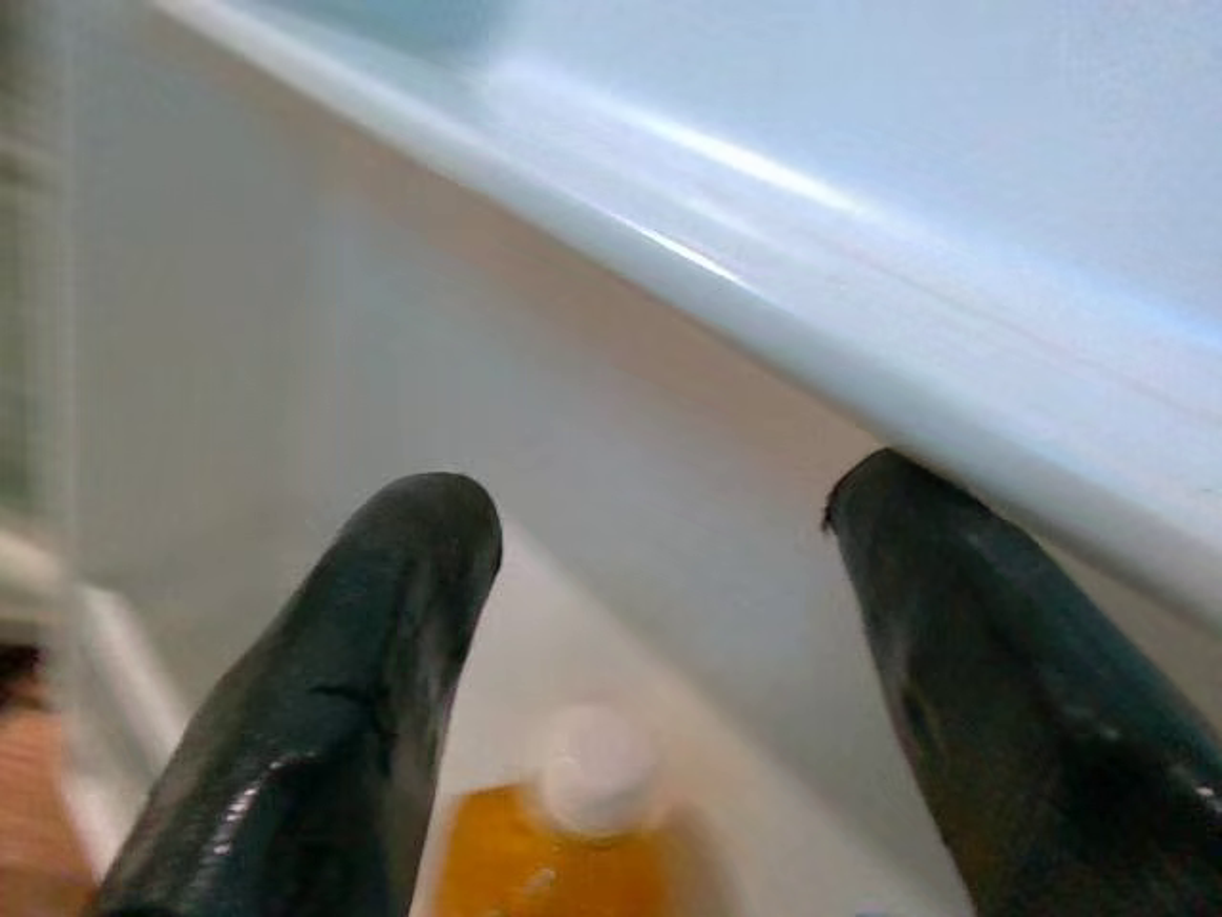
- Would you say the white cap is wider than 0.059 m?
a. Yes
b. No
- b. No
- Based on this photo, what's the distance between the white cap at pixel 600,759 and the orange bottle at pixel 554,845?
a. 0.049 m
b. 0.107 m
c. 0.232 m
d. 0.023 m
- d. 0.023 m
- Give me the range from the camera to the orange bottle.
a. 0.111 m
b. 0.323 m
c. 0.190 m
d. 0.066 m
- c. 0.190 m
